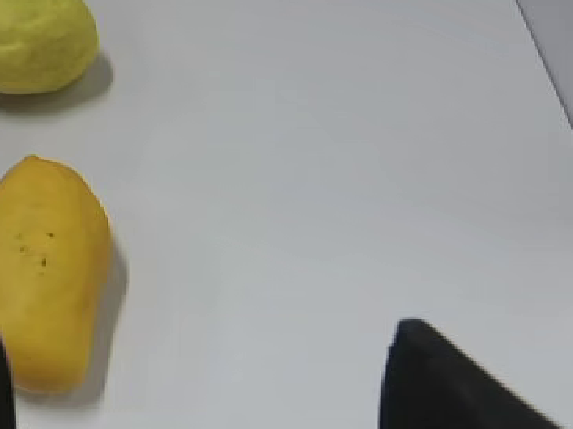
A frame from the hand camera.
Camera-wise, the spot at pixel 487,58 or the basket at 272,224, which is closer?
I can't tell, because I don't see any basket.

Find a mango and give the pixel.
36,272

